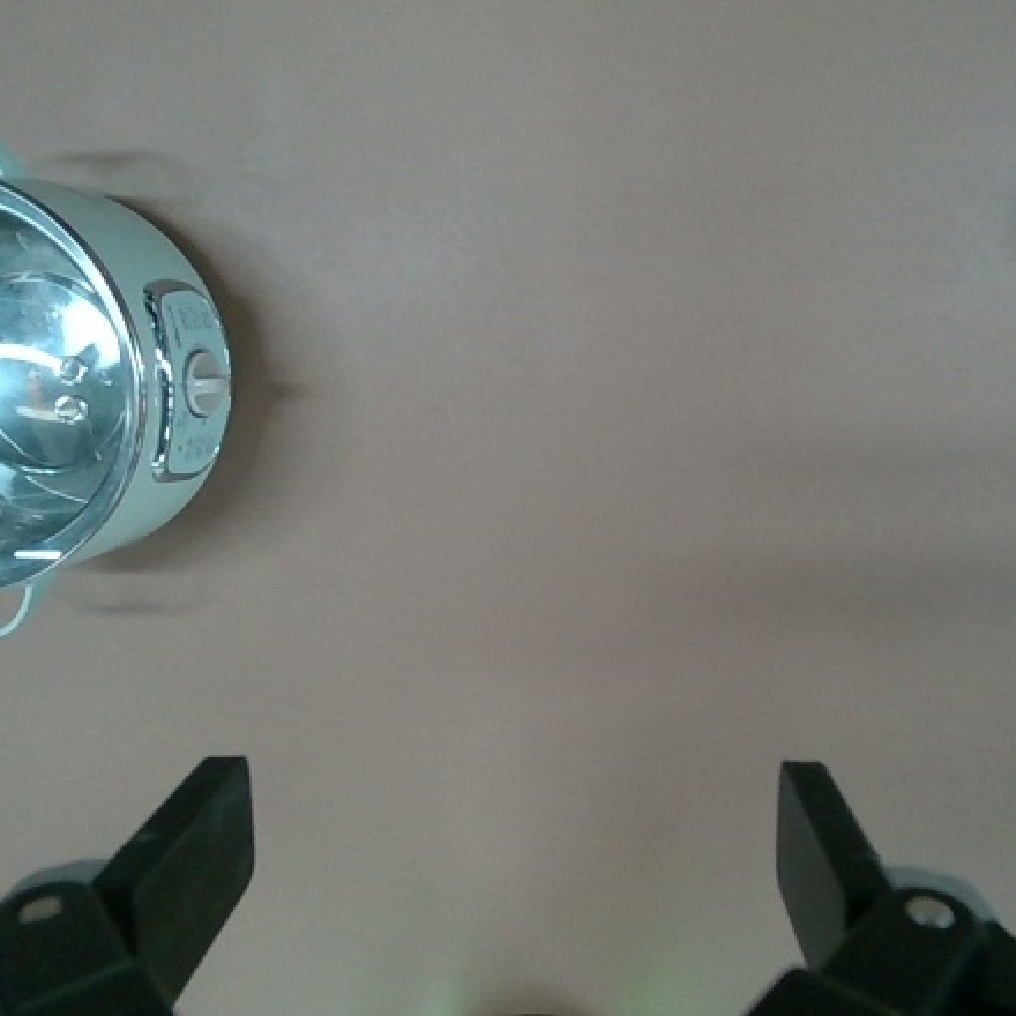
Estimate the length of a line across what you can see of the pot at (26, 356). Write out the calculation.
Real size ≈ 25.3 cm
Edges: (27, 178), (27, 615)
Apparent size = 615 - 178 = 437 px
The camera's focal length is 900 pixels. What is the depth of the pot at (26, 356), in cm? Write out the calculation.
Depth = focal length · real size / apparent size = 900 · 25.3 / 437 = 52.1 cm
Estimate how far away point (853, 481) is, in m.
0.621
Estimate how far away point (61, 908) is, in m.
0.107
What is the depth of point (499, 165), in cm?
59.9
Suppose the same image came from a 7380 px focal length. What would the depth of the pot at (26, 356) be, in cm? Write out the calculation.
Depth = focal length · real size / apparent size = 7380 · 25.3 / 437 = 427.3 cm
